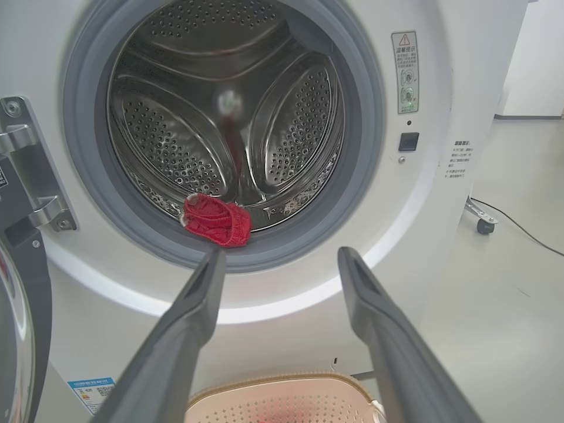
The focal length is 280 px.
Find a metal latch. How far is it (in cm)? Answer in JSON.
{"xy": [19, 144], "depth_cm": 22.8}
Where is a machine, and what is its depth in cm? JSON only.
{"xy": [301, 109], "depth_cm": 34.3}
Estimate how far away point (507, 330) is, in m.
0.617
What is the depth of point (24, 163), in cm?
24.7
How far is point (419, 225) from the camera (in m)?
0.350
